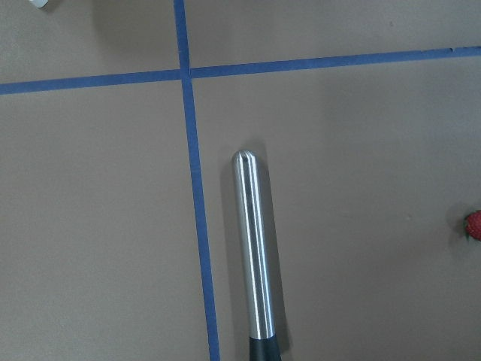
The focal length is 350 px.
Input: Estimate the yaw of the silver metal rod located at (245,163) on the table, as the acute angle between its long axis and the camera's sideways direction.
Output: 84°
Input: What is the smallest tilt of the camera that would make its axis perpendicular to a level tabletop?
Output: 4°
